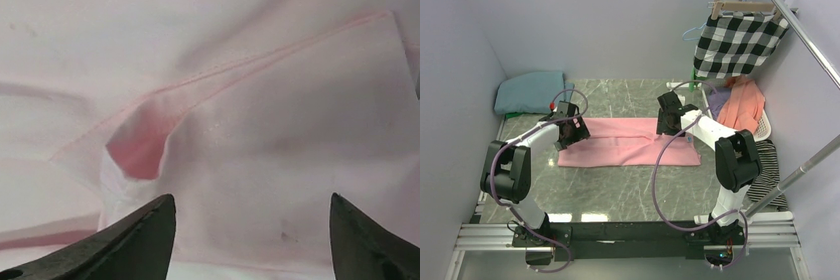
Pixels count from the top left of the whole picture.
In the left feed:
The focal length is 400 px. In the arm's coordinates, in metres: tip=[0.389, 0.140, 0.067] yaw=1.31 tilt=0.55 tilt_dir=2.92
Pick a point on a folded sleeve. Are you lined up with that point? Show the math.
Folded sleeve: at (277, 149)
Spot straight below the gripper: (258, 161)
Error right in the picture ≈ 0.010 m
Error up in the picture ≈ 0.006 m
Picture right, in the arm's axes = (cos(yaw), sin(yaw)) = (cos(1.31), sin(1.31)) = (0.258, 0.966)
Picture up, in the arm's axes = (-sin(yaw), cos(yaw)) = (-0.966, 0.258)
Move = error right * picture right + error up * picture up = 0.010 * (0.258, 0.966) + 0.006 * (-0.966, 0.258) = (-0.003, 0.011) m
Goal = tip + move = (0.389, 0.140) + (-0.003, 0.011) = (0.386, 0.151) m
Distance to move = sqrt((-0.003)^2 + 0.011^2) = 0.011 m
Lined up (within 0.02 m)? 0.011 < 0.02, so yes
